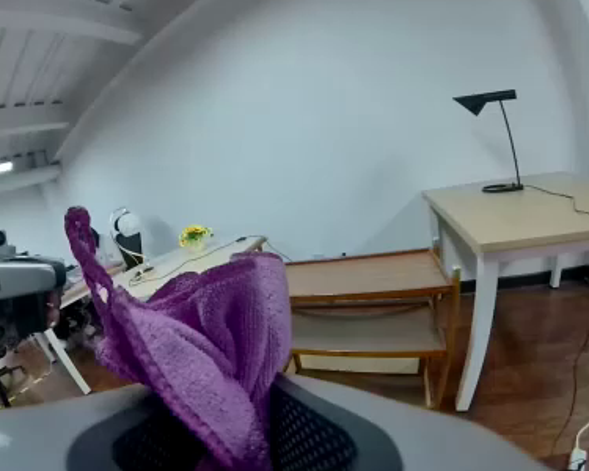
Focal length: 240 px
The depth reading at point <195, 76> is 1.53 m.
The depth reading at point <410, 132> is 1.28 m.
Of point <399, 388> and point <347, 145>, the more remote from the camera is point <347, 145>.
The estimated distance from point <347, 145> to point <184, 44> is 1.47 m.
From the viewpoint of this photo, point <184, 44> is 1.46 m away.
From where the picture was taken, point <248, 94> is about 1.48 m away.
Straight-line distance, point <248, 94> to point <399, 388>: 1.86 m.
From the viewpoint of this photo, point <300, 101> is 1.41 m away.
